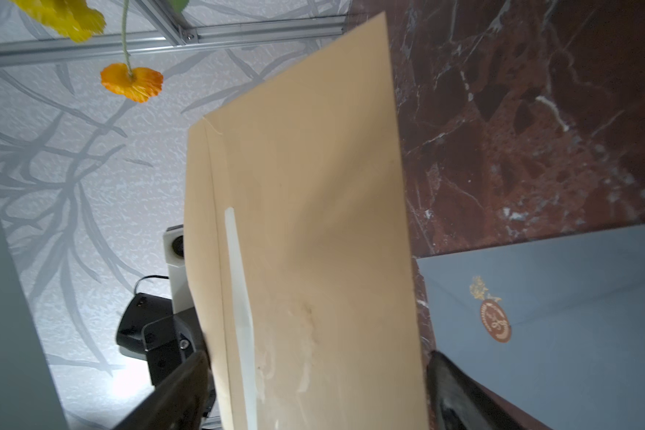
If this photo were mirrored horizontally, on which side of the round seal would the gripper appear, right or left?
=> right
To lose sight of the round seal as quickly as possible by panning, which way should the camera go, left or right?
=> left
